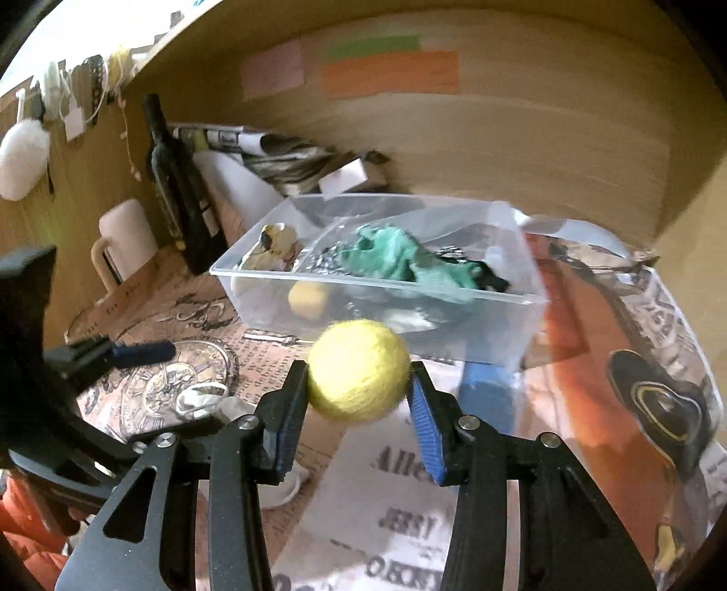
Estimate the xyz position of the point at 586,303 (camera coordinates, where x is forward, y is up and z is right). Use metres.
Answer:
(0.234, -0.002, 0.255)

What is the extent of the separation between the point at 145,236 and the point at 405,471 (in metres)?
0.454

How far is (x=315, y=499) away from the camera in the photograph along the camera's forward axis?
0.135 metres

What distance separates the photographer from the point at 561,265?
30.1cm

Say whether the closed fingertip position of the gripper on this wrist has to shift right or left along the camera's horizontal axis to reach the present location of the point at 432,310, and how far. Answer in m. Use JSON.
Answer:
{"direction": "right", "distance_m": 0.048}

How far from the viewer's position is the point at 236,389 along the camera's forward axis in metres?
0.206

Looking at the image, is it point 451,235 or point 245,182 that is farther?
point 245,182

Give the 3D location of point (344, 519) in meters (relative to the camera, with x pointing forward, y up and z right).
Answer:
(0.123, -0.123, -0.007)

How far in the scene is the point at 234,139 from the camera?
31.5 centimetres

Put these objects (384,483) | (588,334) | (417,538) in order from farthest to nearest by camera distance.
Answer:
(588,334)
(384,483)
(417,538)

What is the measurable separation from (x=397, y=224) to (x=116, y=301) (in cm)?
41.7

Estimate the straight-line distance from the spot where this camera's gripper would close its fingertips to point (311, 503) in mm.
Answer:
87

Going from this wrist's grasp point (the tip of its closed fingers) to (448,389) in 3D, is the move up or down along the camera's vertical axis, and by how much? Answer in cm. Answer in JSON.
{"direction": "down", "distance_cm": 2.7}

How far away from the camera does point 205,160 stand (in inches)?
12.50

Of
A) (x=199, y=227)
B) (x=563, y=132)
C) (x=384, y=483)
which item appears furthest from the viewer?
(x=199, y=227)

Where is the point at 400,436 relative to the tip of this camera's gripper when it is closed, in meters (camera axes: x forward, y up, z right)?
(0.035, -0.050, 0.027)

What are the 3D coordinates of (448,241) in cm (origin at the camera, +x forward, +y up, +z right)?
(31.7, 7.2, 10.9)

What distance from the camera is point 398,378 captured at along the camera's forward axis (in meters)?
0.106

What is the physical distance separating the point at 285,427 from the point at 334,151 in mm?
427

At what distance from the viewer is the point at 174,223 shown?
1.058 feet

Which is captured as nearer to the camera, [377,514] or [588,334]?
[377,514]

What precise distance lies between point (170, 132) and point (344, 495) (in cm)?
45.6

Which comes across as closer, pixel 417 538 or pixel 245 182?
pixel 417 538

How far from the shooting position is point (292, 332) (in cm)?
24.4

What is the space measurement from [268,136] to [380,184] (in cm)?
17.5

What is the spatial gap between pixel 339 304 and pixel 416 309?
5.4cm

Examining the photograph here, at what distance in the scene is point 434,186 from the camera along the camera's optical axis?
0.373 m
